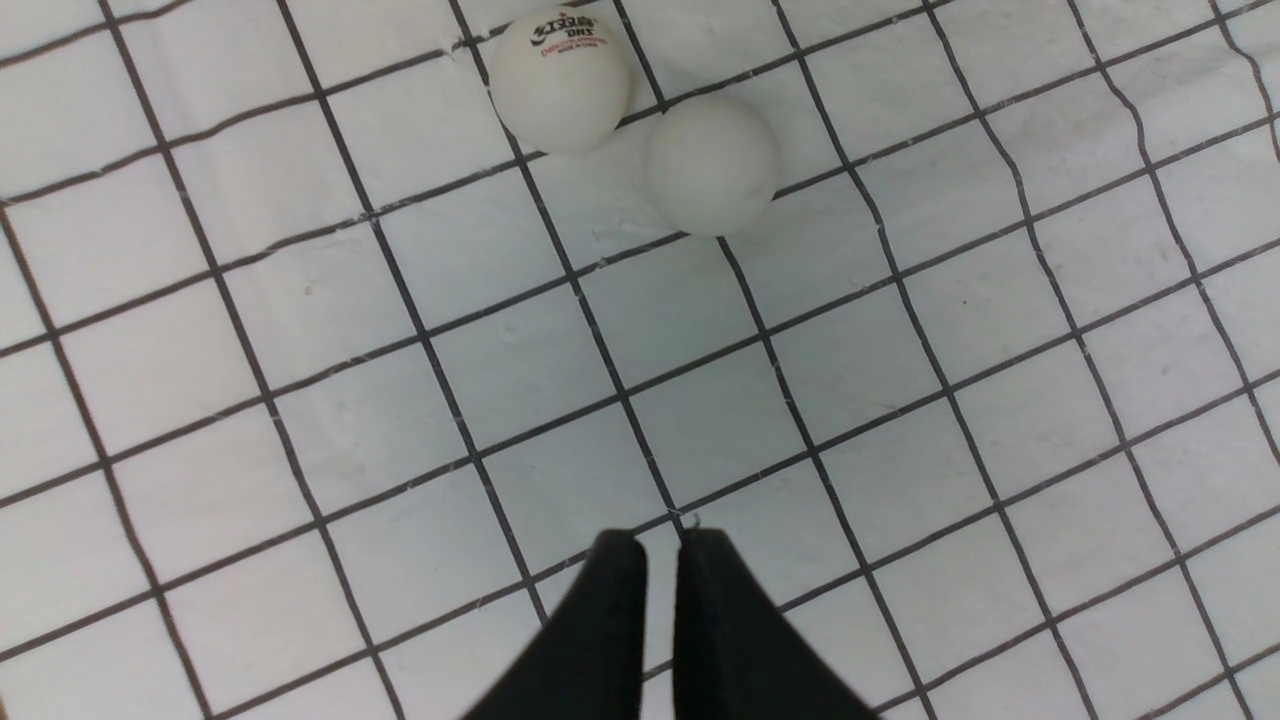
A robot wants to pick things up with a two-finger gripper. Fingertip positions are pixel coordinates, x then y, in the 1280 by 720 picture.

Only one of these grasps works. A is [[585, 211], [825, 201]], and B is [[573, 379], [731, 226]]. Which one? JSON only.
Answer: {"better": "A", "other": "finger_hits_object"}

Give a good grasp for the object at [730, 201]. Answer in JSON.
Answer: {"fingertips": [[617, 125], [789, 232]]}

